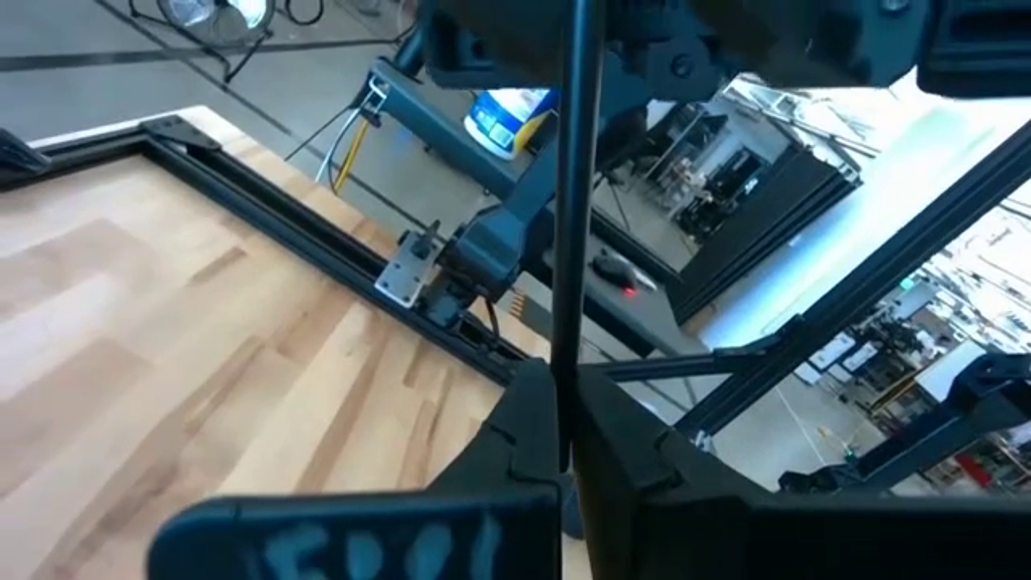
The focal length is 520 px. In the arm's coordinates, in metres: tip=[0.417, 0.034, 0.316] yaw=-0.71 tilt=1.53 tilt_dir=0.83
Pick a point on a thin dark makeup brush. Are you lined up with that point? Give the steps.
Thin dark makeup brush: pixel (566, 210)
Spot straight below the gripper: below the picture
Offset right in the picture ≈ -0.025 m
Offset up in the picture ≈ -0.007 m (as if seen from straight overhead; perspective puts the point's pixel above the landing spot)
Picture right, in the arm's axes = (cos(yaw), sin(yaw)) = (cos(-0.71), sin(-0.71)) = (0.758, -0.652)
Picture up, in the arm's axes = (-sin(yaw), cos(yaw)) = (0.652, 0.758)
Move = offset right * picture right + offset up * picture up = -0.025 * (0.758, -0.652) + (-0.007) * (0.652, 0.758) = (-0.024, 0.011) m
Goal = tip + move = (0.417, 0.034) + (-0.024, 0.011) = (0.393, 0.045) m
Length of the move = sqrt((-0.024)^2 + 0.011^2) = 0.026 m
Lined up (within 0.02 m)? 0.026 >= 0.02, so no
